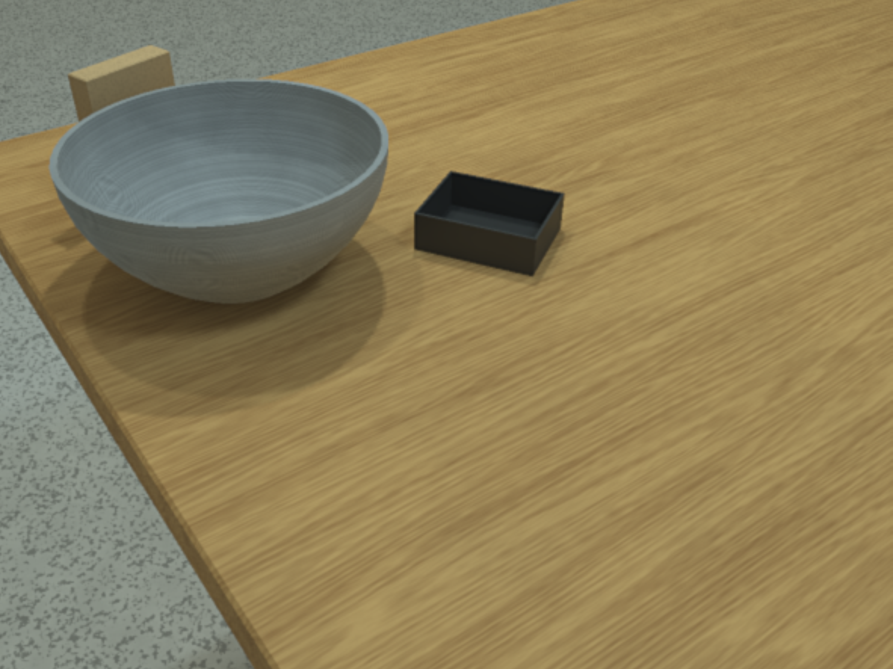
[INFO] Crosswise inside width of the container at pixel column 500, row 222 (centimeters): 6
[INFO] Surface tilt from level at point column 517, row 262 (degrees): 90
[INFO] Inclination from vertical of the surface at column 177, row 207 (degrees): 45
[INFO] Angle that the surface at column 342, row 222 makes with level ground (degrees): 75
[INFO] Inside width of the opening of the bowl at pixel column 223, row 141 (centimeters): 17
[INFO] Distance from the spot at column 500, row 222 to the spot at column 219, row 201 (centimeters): 18
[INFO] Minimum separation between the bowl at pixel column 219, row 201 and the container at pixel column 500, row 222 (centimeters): 3
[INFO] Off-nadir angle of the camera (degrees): 52
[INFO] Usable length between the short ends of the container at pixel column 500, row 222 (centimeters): 7
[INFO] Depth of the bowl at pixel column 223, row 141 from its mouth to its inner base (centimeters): 7
